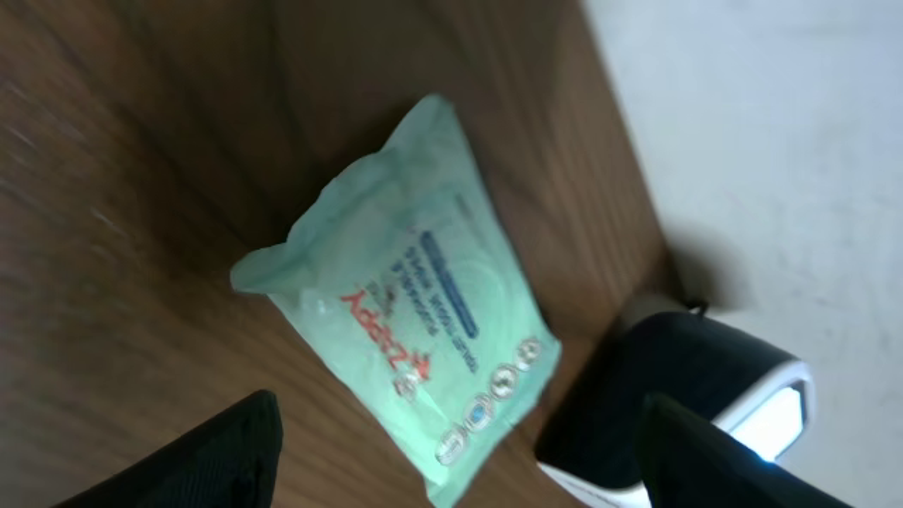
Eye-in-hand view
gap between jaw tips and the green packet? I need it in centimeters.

5.3 centimeters

